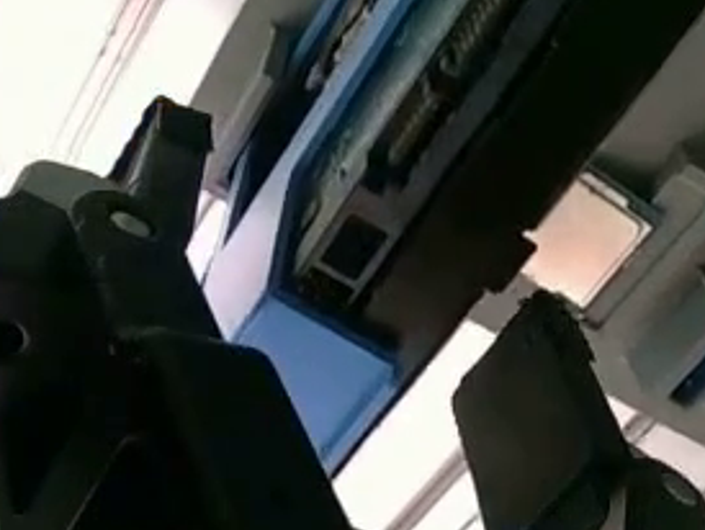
farther from camera: point (469,356) or point (304,214)?
point (469,356)

How much is the distance from point (551,405) to point (75,63), in cm? Number only.
19.3

Is point (310,227) nearer than 6.1 centimeters to the camera or not? True or false?
False

